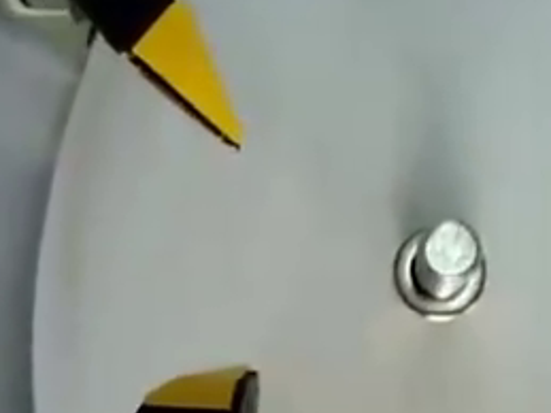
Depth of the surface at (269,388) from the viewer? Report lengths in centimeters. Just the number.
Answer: 18.8
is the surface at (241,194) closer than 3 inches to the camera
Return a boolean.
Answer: False
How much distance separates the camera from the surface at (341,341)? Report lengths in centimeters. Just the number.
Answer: 18.4
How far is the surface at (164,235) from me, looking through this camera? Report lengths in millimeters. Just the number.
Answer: 223
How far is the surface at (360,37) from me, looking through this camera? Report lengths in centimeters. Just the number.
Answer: 22.2
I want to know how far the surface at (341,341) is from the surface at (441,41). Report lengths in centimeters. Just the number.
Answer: 15.4
